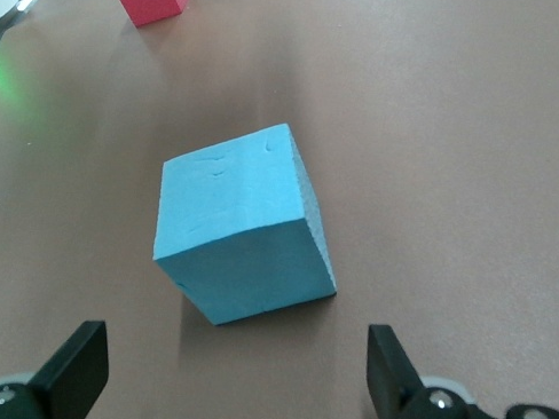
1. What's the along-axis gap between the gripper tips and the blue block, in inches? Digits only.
0.4
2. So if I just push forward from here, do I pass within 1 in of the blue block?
no
